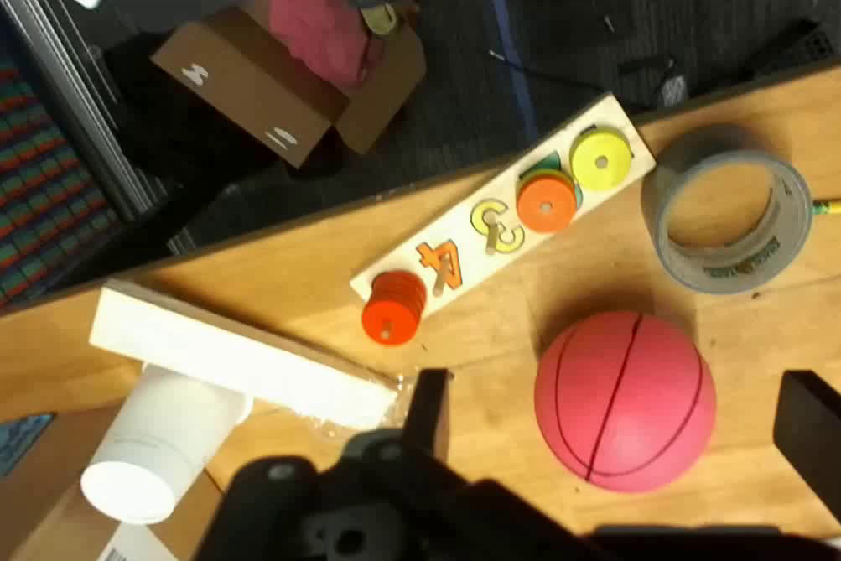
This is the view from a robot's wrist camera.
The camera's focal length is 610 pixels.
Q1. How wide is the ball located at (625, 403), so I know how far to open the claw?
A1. 11.3 centimeters

